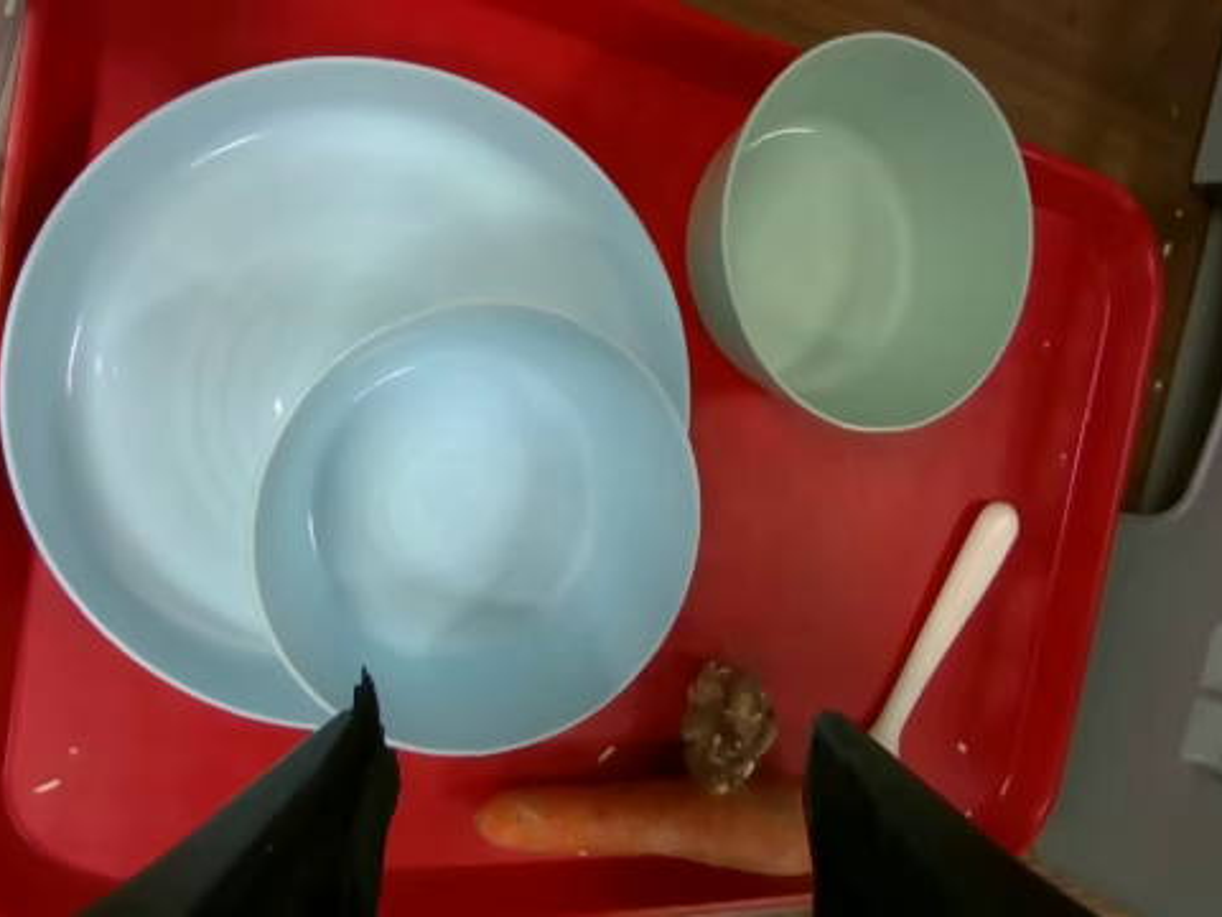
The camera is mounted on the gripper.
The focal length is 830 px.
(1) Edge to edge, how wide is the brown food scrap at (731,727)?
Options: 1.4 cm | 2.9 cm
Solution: 2.9 cm
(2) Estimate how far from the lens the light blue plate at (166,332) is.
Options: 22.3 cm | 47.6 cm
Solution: 22.3 cm
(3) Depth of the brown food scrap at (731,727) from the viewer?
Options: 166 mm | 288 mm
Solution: 288 mm
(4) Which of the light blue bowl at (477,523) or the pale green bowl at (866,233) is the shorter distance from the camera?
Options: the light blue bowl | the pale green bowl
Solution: the light blue bowl
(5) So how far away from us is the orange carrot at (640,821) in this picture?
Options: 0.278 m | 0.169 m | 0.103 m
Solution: 0.278 m
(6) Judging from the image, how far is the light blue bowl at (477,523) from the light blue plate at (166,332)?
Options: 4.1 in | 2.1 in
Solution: 4.1 in
